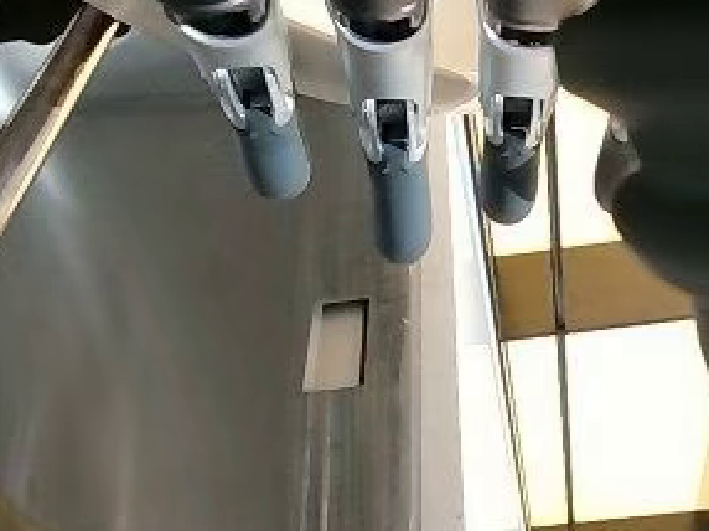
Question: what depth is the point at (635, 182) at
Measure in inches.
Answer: 2.5

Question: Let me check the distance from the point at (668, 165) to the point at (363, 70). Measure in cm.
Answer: 10.4

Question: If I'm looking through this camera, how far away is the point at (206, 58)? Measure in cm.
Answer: 15.0

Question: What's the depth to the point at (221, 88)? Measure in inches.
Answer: 6.2

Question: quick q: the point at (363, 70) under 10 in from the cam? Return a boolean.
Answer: True

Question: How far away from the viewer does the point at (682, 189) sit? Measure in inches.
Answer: 2.3

